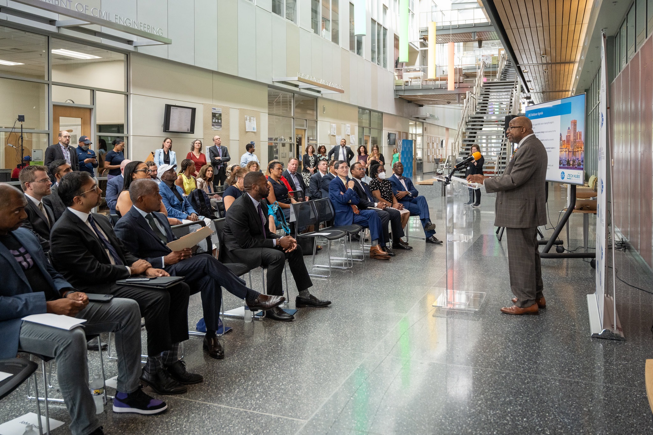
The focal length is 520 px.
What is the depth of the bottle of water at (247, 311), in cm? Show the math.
Edges: (246, 301), (246, 322)
Real span across the line of sight ≈ 18.9 cm
Span in the image = 322 - 301 = 21 px
Depth = focal length × real span / span in the image = 520 × 18.9 / 21 = 468.0 cm
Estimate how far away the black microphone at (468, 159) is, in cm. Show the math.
Edges: (456, 170), (480, 152)
Real span across the line of sight ≈ 33.1 cm
Span in the image = √((480 - 456)² + (170 - 152)²) = 30 px
Depth = focal length × real span / span in the image = 520 × 33.1 / 30 = 573.7 cm
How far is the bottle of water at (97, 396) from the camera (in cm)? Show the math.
Edges: (96, 374), (98, 413)
Real span across the line of sight ≈ 24.2 cm
Span in the image = √((98 - 96)² + (413 - 374)²) = 39 px
Depth = focal length × real span / span in the image = 520 × 24.2 / 39 = 322.7 cm
